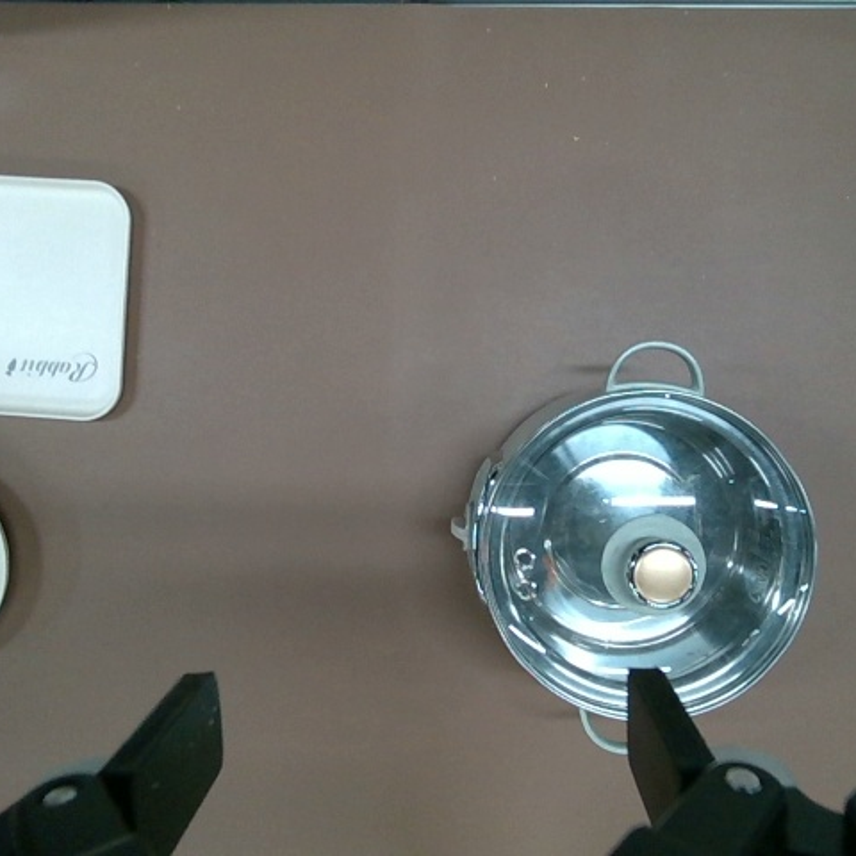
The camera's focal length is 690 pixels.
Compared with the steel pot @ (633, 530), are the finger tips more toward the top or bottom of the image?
bottom
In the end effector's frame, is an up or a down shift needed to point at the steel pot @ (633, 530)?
down
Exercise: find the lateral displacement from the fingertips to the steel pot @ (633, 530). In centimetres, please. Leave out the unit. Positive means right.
12.4
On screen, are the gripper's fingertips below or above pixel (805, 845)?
above
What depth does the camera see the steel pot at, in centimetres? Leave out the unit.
46.5
